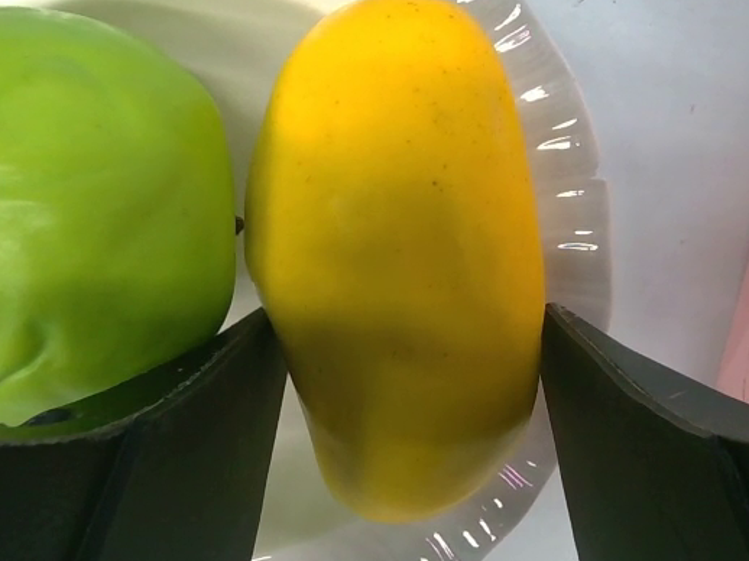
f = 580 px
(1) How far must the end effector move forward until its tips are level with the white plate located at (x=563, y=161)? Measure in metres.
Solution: Along the tool axis, the white plate located at (x=563, y=161) sits beyond the tool tip by 0.06 metres.
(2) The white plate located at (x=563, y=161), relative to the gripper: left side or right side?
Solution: To reach the white plate located at (x=563, y=161), the hand has to go right.
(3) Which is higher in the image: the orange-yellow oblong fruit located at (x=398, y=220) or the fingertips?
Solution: In the image, the orange-yellow oblong fruit located at (x=398, y=220) appears higher than the fingertips.
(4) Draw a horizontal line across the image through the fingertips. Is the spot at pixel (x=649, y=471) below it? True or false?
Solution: True.
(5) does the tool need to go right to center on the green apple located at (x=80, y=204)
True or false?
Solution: false
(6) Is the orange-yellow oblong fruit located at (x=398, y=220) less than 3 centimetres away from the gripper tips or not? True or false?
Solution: false
